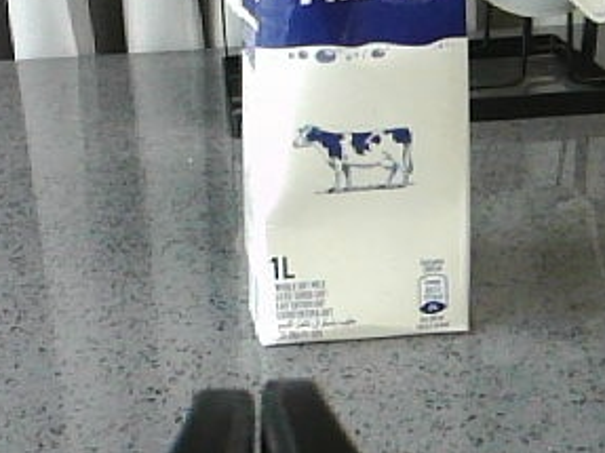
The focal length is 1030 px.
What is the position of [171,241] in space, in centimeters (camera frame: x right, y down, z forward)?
(-5.7, 0.6, 44.9)

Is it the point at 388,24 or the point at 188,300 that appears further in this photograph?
the point at 188,300

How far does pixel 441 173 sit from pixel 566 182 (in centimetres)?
17.2

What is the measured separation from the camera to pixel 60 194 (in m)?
0.504

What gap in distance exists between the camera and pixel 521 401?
329 mm

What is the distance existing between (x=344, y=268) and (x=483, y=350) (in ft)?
0.184

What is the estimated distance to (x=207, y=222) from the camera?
1.530 ft

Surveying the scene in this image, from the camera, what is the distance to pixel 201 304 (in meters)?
0.394

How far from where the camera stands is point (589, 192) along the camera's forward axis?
0.477 m

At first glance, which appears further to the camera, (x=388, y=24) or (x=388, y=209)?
(x=388, y=209)

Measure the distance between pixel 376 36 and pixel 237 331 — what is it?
123mm

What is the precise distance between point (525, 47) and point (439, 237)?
296mm

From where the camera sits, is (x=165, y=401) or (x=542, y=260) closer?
(x=165, y=401)

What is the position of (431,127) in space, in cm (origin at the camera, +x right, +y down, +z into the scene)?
(4.1, -3.1, 32.7)

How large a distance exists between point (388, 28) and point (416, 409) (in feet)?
0.389

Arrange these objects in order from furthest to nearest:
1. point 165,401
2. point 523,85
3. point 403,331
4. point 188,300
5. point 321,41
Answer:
1. point 523,85
2. point 188,300
3. point 403,331
4. point 165,401
5. point 321,41

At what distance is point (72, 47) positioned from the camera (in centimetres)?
74.6

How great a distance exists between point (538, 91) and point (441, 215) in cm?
27.5

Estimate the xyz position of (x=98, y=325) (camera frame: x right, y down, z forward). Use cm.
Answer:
(-7.6, 3.7, 38.3)

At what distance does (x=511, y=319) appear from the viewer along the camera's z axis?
0.374m

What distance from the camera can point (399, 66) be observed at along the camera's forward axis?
0.315 metres

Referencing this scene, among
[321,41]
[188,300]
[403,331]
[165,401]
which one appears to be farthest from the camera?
[188,300]

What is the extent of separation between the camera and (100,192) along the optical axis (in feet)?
1.655
